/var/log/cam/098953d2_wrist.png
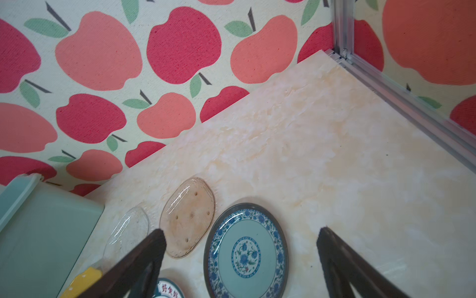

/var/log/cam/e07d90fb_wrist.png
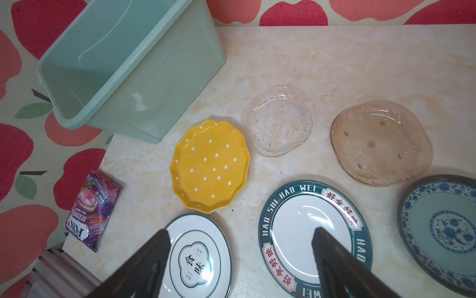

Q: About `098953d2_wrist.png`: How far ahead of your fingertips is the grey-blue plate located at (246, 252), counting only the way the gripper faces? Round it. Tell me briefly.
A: Roughly 0.11 meters ahead of the tips.
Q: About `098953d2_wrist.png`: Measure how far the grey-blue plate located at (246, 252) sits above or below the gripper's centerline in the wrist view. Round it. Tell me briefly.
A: That's 0.20 meters down, gripper frame.
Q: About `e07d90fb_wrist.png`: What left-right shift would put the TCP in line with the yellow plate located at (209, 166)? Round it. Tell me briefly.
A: It's 0.07 meters to the left.
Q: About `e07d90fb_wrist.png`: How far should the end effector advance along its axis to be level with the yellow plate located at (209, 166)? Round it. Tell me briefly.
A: Something like 0.26 meters.
